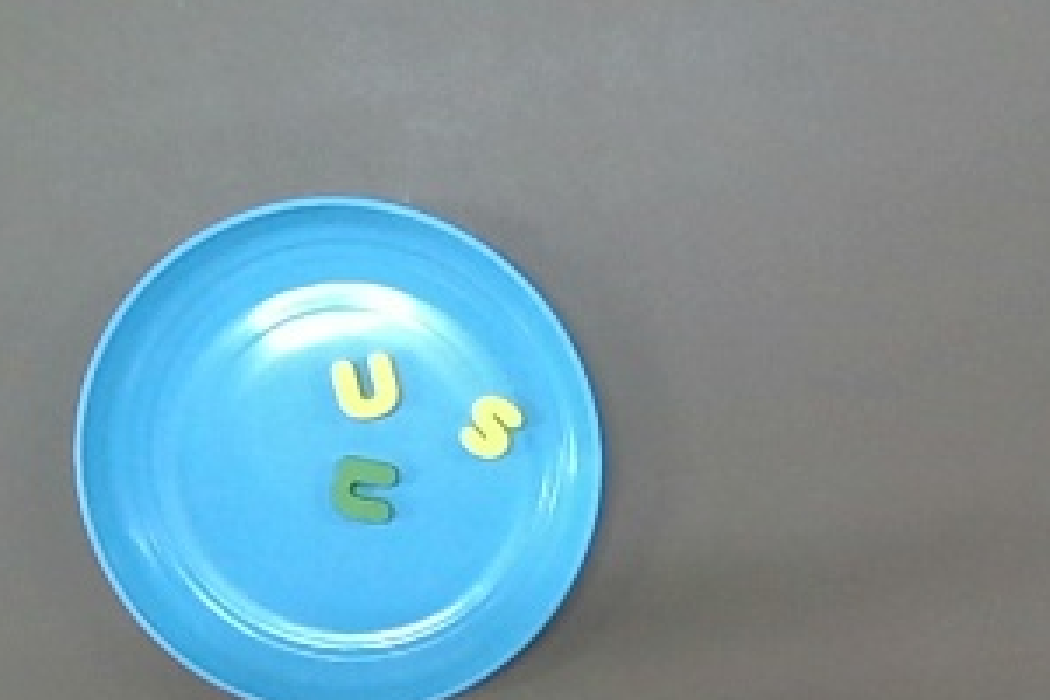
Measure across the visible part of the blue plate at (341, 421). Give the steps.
Physical size ≈ 19.7 cm
Edges: (78, 458), (600, 458)
Size in pixels = 600 − 78 = 522 px
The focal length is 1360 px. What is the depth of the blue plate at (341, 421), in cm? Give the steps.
Depth = focal length × physical size / size in pixels = 1360 × 19.7 / 522 = 51.3 cm
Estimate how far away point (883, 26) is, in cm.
51.9
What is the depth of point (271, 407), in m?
0.523
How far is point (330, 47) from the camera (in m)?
0.510
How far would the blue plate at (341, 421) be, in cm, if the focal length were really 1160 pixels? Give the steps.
Depth = focal length × physical size / size in pixels = 1160 × 19.7 / 522 = 43.8 cm
